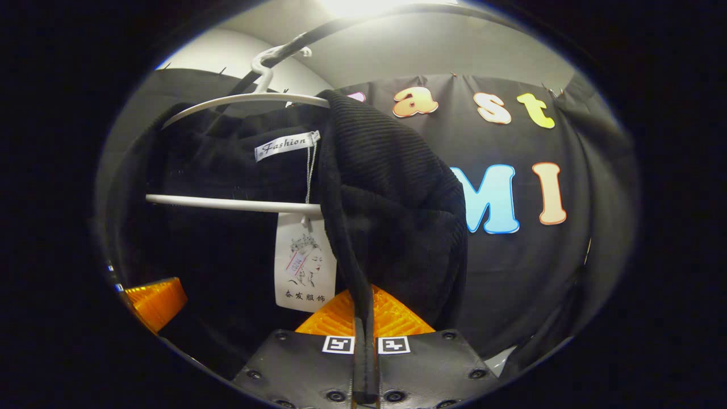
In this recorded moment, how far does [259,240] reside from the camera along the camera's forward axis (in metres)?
0.119

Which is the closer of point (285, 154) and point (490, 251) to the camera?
point (285, 154)

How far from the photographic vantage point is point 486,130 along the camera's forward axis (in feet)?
1.783

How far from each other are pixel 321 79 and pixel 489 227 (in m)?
2.944

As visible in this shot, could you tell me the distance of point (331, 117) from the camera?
10.3 cm

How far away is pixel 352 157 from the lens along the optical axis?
100 mm

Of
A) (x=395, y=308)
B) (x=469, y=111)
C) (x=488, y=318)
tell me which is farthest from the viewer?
(x=469, y=111)

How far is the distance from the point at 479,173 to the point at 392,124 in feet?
1.947

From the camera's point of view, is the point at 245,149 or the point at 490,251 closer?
the point at 245,149

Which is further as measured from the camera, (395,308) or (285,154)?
(285,154)

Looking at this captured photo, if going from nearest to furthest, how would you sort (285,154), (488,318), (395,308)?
(395,308) < (285,154) < (488,318)

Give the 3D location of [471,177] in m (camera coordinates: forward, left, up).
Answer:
(0.565, -0.383, 0.128)

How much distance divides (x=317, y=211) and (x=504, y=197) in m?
0.643

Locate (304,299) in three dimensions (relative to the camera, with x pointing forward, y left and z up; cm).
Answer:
(10.9, 4.3, -7.3)

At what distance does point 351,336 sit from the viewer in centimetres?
6.7

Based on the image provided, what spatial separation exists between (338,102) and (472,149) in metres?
0.658

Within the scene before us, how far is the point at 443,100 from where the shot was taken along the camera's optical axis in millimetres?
641

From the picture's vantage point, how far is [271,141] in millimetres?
116

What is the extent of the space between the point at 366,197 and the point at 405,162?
0.040 meters

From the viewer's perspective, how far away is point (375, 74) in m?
1.836

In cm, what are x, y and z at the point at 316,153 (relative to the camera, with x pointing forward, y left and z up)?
(12.0, 3.5, 4.4)

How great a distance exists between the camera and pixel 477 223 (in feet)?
1.755

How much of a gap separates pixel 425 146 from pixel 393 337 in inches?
5.48
